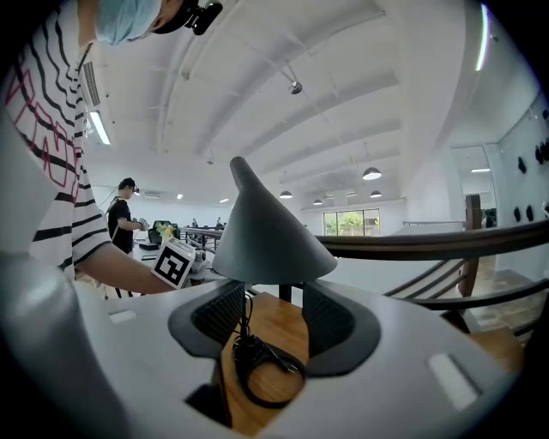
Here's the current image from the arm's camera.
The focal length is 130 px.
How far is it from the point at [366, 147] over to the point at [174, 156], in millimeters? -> Around 7045 mm
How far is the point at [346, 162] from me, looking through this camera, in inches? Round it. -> Around 195 in
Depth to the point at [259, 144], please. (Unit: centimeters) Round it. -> Around 415 cm
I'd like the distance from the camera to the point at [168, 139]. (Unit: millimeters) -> Around 3105 mm
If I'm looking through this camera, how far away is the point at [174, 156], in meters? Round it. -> Around 3.92 m
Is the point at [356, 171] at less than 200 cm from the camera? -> No
